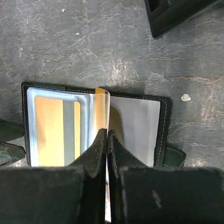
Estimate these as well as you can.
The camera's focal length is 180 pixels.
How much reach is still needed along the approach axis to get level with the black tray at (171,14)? 0.8 inches
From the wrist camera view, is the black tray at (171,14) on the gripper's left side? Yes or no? No
